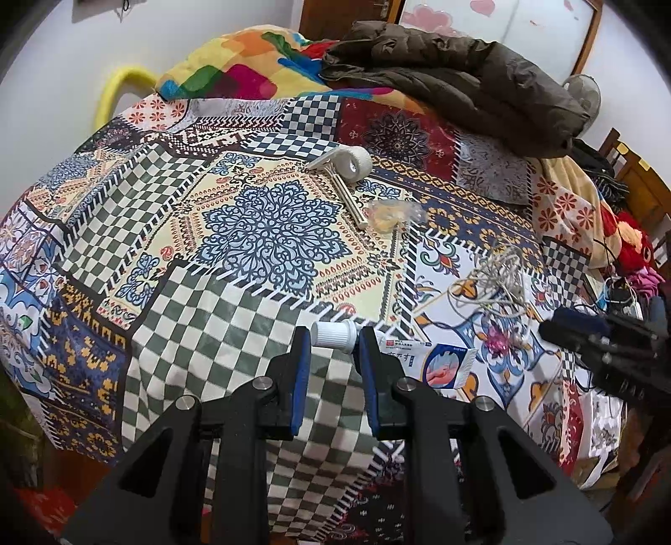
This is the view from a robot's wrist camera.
Tell me how far it is between the bright multicolour blanket near (235, 71) and the spot at pixel (328, 275). I need it in inches.
Answer: around 21 inches
Check: the white ointment tube near (420, 359) nearer than 10 inches to camera? Yes or no?
Answer: yes
How distant is the brown jacket near (453, 84) from the patterned bedspread near (260, 227)? I need it in inches.
Answer: around 15 inches
The bright multicolour blanket near (235, 71) — depth? I need it in inches.
Answer: around 16 inches
Give me the range from the camera to the patterned bedspread near (260, 227). I need it in inches.
Answer: around 9 inches
What's the range from the camera to the brown jacket near (453, 84)? I need it in inches.
Answer: around 12 inches
which one is more distant the white lint roller near (350, 168) or the spot at pixel (281, 309)
Answer: the white lint roller near (350, 168)
